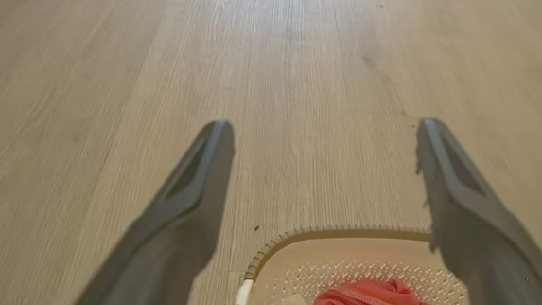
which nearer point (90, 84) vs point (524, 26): Point (90, 84).
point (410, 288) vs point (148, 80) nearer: Point (410, 288).
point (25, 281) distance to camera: 58.8 centimeters.
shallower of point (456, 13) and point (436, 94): Point (436, 94).
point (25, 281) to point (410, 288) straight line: 43.6 centimeters.
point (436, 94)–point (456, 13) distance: 36.8 centimeters.
